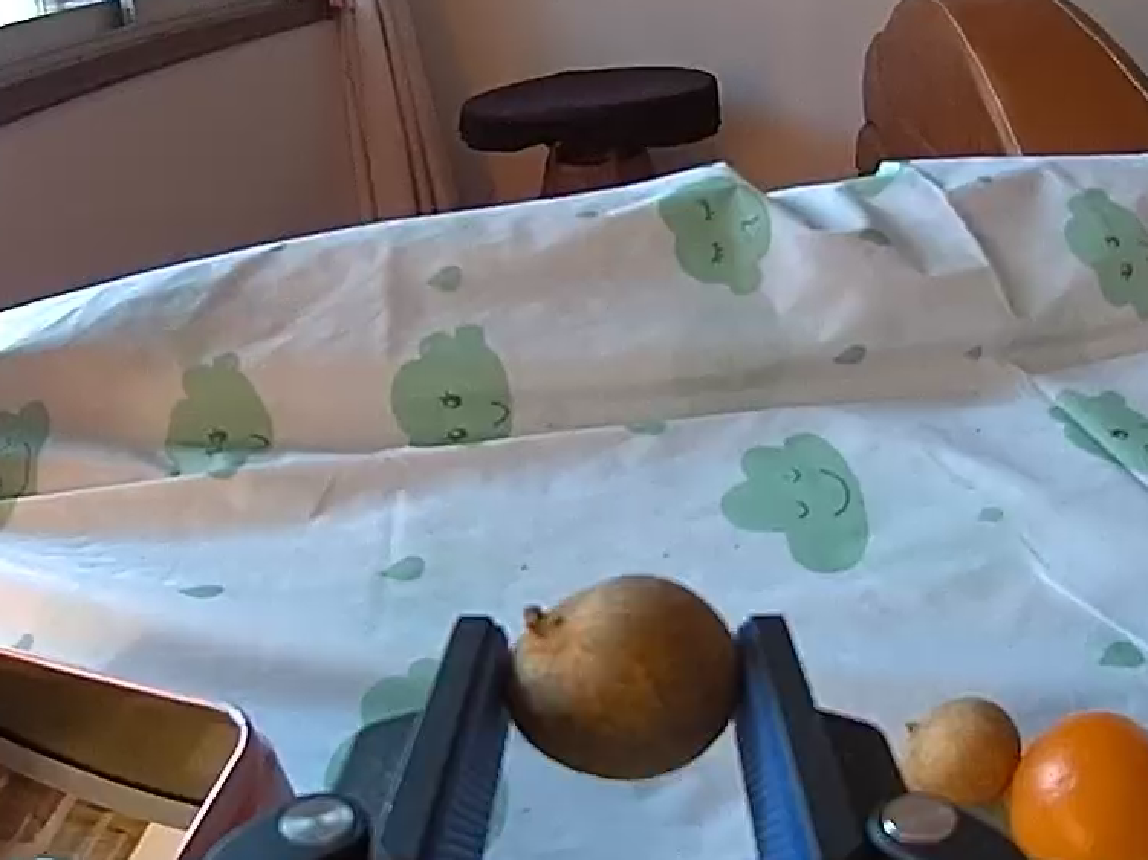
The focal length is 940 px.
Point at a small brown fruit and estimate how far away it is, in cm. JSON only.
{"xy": [624, 683], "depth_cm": 10.2}
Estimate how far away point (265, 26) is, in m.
1.822
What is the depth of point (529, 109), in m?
1.950
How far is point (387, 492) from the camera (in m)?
0.305
